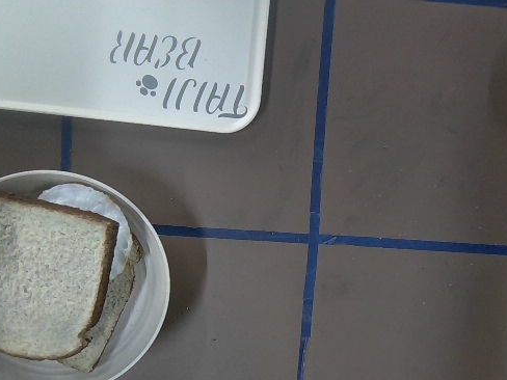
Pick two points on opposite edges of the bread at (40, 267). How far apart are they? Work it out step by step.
Real size ≈ 14.4 cm
Endpoints: (25, 357), (51, 204)
Size in pixels = √((51 - 25)² + (357 - 204)²) = 155 px
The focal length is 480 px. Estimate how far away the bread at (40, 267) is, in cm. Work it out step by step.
Depth = focal length · real size / size in pixels = 480 · 14.4 / 155 = 44.6 cm
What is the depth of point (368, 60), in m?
0.461
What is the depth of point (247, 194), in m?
0.474
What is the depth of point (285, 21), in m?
0.455
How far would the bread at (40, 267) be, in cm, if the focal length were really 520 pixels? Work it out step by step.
Depth = focal length · real size / size in pixels = 520 · 14.4 / 155 = 48.3 cm
